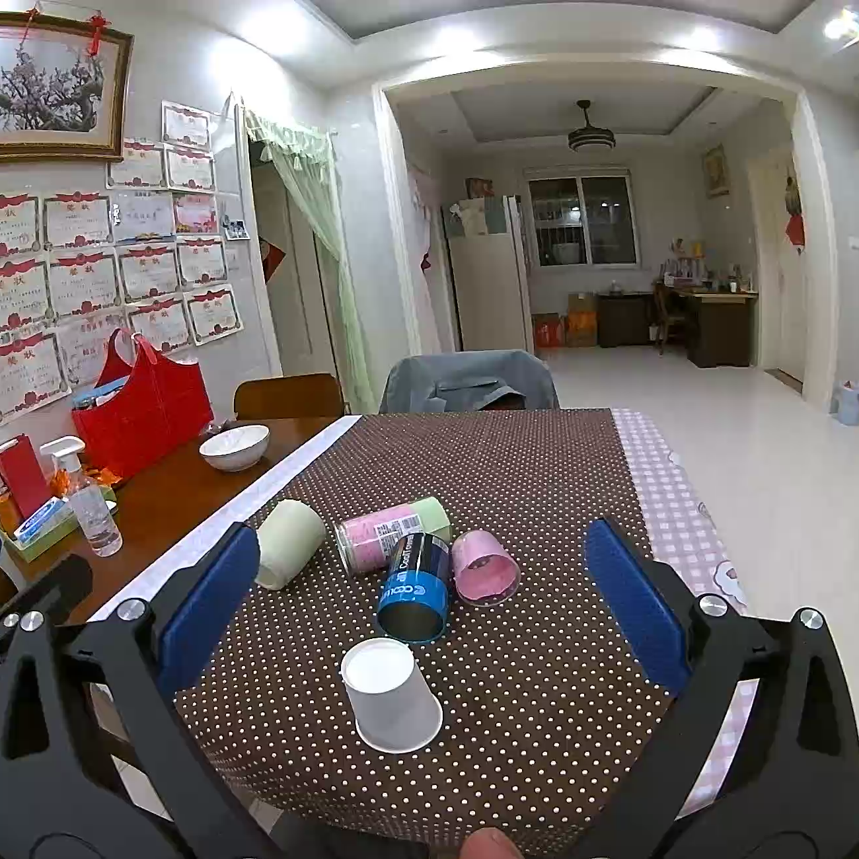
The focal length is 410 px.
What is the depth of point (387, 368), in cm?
271.0
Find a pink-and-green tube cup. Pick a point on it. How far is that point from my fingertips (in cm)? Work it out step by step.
Where the fingertips would meet: at (423, 522), depth ≈ 12.9 cm
Pink-and-green tube cup: at (394, 532), depth ≈ 45.1 cm
Forward = object depth − fingertip depth = 45.1 − 12.9 = 32.2 cm
Right of the fingertips ≈ -2.9 cm
Down from the fingertips ≈ 10.4 cm
Total distance = √(forward² + right² + down²) = √(32.2² + (-2.9)² + 10.4²) = 34.0 cm
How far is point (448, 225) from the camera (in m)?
3.725
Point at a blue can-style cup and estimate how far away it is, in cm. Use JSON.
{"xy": [414, 589], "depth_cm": 35.0}
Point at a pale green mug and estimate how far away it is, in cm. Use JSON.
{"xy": [289, 542], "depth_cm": 45.4}
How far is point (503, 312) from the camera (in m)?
3.910
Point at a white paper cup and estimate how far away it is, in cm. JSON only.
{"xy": [391, 694], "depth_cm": 22.5}
